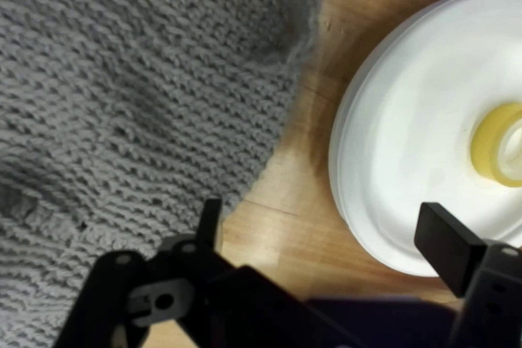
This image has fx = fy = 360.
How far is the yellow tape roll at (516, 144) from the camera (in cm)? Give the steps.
Physical size: about 4.6 cm
Edges: (511, 187), (521, 103)
Size in pixels = sqrt((521 - 511)^2 + (187 - 103)^2) = 85 px
Distance = focal length * physical size / size in pixels = 360 * 4.6 / 85 = 19.5 cm
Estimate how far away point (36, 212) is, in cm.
15.3
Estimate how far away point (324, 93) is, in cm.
18.8
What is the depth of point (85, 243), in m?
0.174
